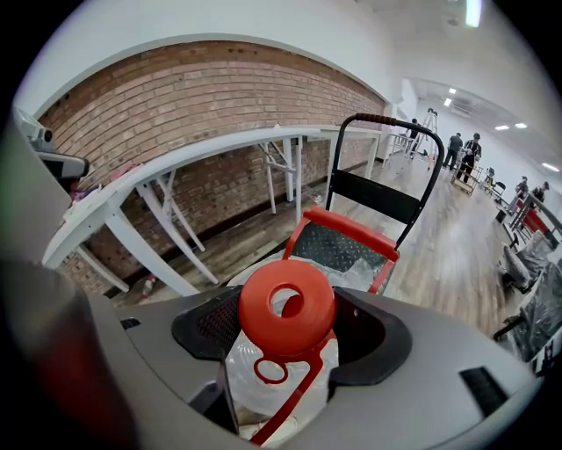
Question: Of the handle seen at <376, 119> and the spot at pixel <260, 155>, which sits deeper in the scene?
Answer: That's the spot at pixel <260, 155>.

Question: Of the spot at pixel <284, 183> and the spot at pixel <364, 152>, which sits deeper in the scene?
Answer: That's the spot at pixel <364, 152>.

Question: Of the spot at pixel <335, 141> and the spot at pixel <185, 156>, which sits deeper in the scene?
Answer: That's the spot at pixel <335, 141>.

